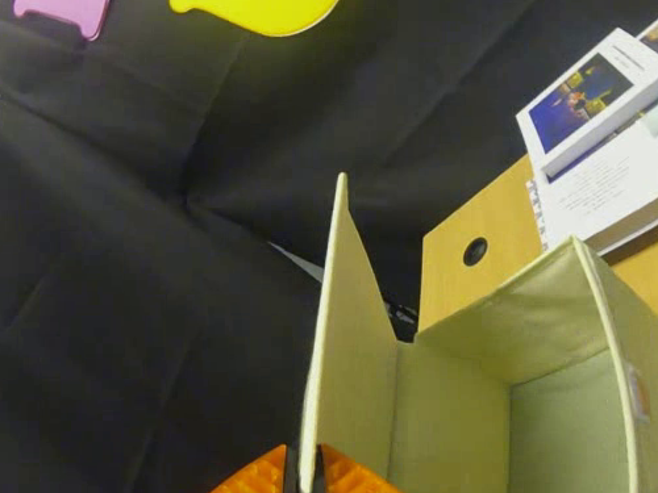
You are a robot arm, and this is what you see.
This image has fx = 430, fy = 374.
distance point 138,445 and point 479,303
(in centimetres)
Answer: 66.3 cm.
Which is closer: point 479,303, point 398,70?
Answer: Point 479,303.
Point 255,342 vs point 150,448: is the first one farther from the camera? Reply YES or NO.
Answer: YES.
From where this photo was taken, how far away is point 138,445 (centimetres)?
Answer: 65.0 cm.
Report the depth value at point 570,293. (in centimetres)
Answer: 31.3 cm.
Camera distance of point 133,132 (centimetres)?
Answer: 96.4 cm.
